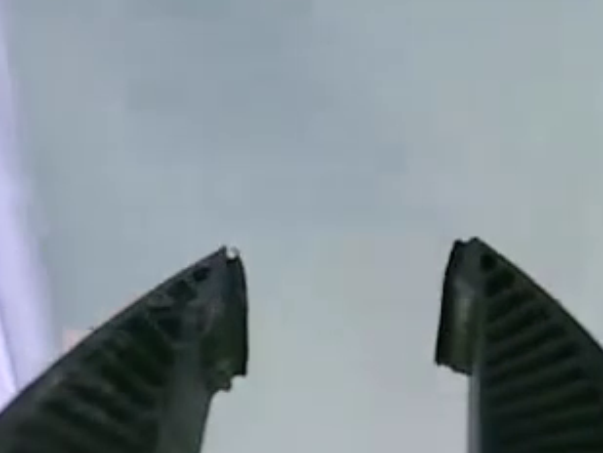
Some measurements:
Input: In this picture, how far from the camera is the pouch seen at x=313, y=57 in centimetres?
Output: 16.6
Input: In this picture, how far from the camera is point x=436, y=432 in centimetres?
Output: 20.7
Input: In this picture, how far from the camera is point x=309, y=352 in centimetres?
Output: 19.7
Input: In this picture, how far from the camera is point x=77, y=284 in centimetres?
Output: 18.7
